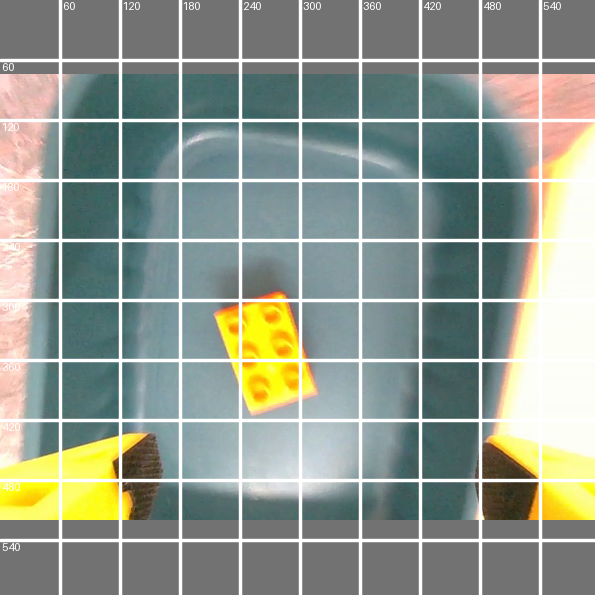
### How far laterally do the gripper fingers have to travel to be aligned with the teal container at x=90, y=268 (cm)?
Approximately 8.6 cm left.

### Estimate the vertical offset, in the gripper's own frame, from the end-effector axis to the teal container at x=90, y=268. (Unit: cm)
2.2 cm up in the wrist view.

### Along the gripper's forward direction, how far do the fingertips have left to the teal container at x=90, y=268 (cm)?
It's 6.7 cm.

